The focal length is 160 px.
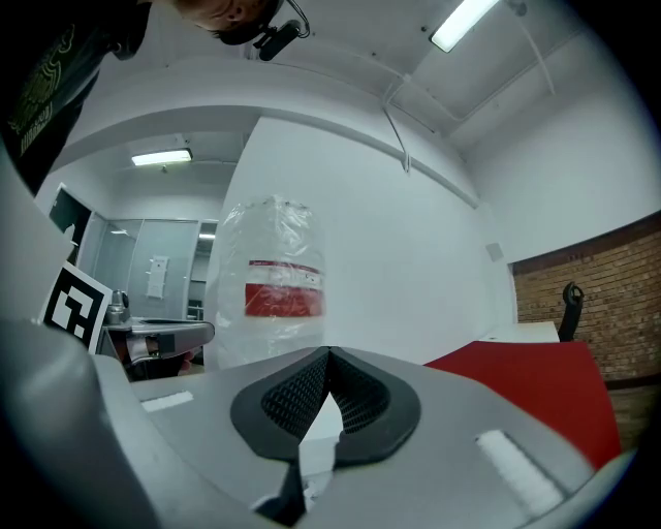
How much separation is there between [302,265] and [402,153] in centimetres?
111.3

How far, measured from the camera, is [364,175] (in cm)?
75.3

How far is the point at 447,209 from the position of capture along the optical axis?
100.6 cm

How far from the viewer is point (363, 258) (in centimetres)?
63.8

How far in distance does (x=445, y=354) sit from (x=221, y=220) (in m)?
1.263

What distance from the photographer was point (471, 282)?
937 millimetres

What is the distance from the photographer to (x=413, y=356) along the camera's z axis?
0.625 meters

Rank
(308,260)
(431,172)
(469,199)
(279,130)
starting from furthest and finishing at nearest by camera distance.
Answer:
(469,199) > (431,172) > (279,130) > (308,260)

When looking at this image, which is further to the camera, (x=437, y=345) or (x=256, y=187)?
(x=437, y=345)

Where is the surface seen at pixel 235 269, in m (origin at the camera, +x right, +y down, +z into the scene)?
(-0.172, 0.006, 0.256)

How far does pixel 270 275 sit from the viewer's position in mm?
256

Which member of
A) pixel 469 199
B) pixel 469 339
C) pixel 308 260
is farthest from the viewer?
pixel 469 199

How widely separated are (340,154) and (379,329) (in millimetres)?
882

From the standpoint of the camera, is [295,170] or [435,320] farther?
[435,320]

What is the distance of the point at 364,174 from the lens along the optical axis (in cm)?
75.6

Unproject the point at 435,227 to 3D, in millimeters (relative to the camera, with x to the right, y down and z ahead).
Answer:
(671, -246, 880)

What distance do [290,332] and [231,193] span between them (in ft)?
1.849

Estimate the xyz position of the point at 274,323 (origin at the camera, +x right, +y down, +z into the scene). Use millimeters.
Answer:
(-94, 96, 242)

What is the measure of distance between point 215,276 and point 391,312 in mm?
691

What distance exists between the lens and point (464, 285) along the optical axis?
887 mm

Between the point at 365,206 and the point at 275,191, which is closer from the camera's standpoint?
the point at 275,191

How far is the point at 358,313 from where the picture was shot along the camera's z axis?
1.905 feet

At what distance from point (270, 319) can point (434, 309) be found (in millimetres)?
831
